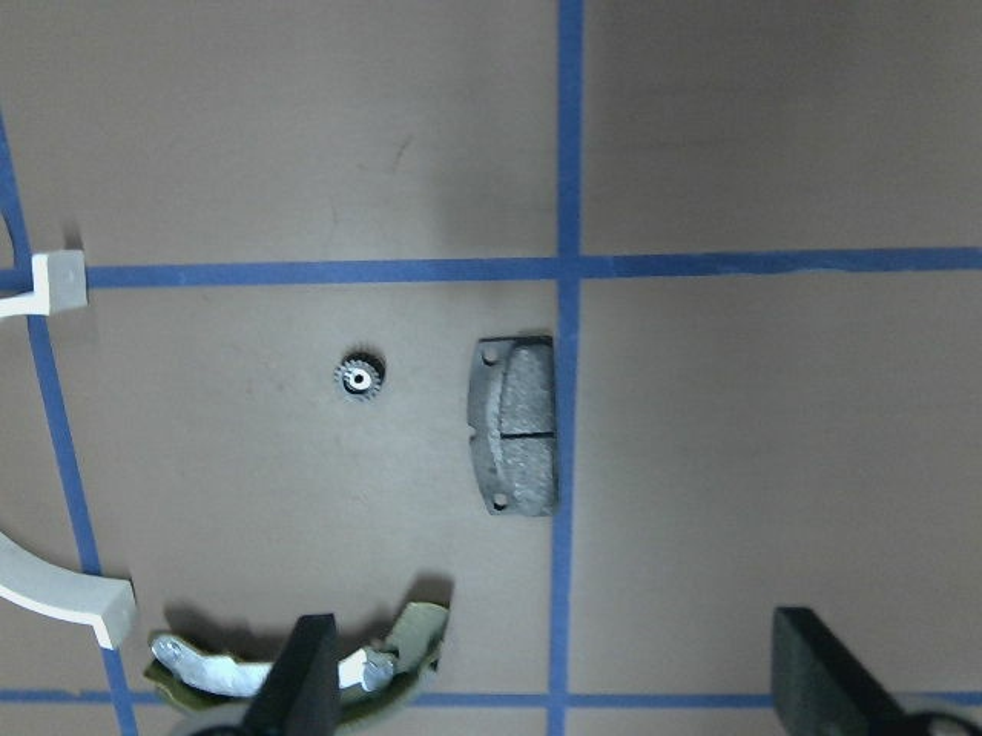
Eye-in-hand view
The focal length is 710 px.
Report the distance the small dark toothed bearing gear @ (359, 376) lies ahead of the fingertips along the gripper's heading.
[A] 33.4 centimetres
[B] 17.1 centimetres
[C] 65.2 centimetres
[B]

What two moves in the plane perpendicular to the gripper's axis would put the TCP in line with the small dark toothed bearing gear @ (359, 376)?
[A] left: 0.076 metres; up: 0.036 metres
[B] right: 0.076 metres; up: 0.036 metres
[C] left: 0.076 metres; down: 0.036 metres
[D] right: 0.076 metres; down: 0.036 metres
[A]

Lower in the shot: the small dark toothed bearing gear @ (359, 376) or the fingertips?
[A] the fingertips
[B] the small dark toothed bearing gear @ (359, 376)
[A]

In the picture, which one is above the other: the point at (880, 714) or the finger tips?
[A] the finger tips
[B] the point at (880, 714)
[A]

